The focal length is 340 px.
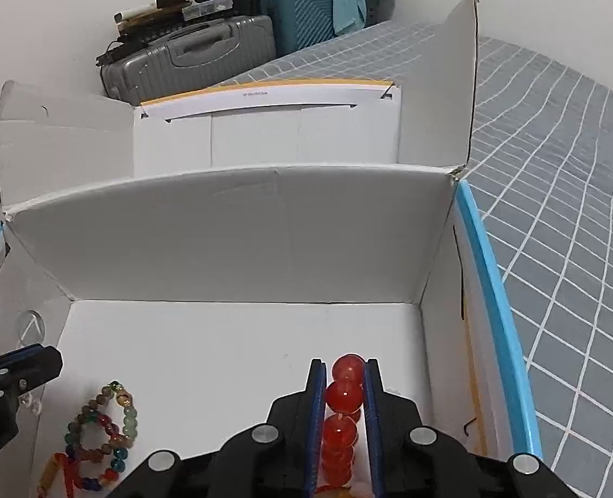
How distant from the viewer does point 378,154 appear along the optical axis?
1.231 feet

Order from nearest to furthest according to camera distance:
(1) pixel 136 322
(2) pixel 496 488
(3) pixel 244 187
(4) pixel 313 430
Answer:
(2) pixel 496 488, (4) pixel 313 430, (3) pixel 244 187, (1) pixel 136 322

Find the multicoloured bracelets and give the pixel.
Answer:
(105, 435)

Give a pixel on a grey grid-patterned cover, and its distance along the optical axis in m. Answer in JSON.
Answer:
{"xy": [611, 261], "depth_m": 0.264}

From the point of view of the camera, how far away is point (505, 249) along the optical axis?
28.1 centimetres

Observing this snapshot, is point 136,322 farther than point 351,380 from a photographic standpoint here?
Yes

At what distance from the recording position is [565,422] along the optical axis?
0.16 m

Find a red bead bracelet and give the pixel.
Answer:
(343,397)

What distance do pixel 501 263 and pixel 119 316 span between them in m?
0.35

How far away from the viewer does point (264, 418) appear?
19.6cm

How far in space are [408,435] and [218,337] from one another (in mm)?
194

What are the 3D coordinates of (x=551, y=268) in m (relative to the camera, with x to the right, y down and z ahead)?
(0.236, 0.012, 0.262)

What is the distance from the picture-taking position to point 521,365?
0.09 metres

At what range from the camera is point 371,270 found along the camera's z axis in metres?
0.22

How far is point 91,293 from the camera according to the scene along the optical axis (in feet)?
0.87

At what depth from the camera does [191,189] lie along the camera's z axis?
178mm

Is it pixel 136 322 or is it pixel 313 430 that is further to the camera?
pixel 136 322

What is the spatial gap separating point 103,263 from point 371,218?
206 mm

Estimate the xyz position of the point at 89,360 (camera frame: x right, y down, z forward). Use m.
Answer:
(-0.191, 0.088, 0.232)

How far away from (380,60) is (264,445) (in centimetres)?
86.6
